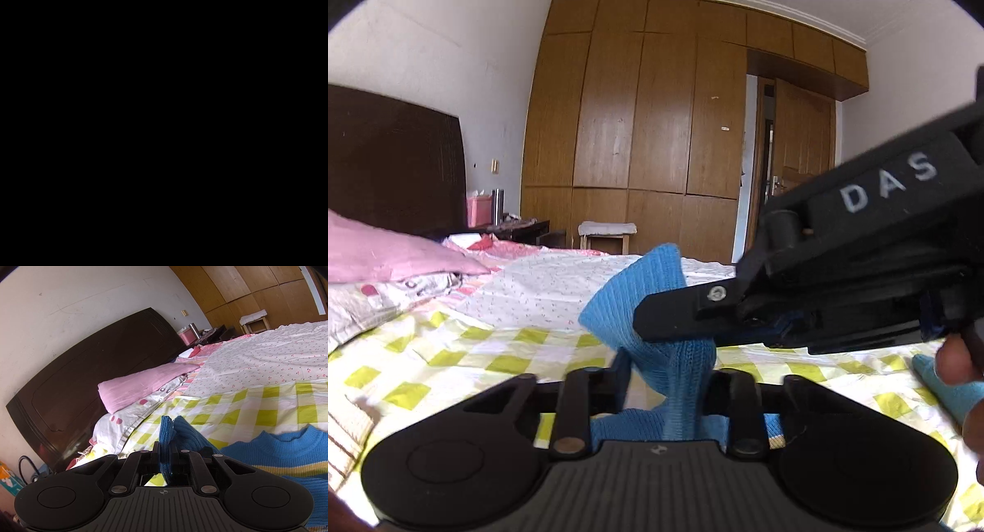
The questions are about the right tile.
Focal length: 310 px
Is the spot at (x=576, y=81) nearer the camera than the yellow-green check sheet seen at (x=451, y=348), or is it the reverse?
The yellow-green check sheet seen at (x=451, y=348)

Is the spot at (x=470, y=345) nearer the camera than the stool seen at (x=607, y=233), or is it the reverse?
The spot at (x=470, y=345)

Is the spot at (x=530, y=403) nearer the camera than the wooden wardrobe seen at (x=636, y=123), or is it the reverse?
The spot at (x=530, y=403)

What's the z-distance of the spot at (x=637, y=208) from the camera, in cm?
222.2 centimeters

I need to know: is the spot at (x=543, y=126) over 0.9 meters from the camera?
Yes

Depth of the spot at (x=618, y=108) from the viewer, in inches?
78.9 inches

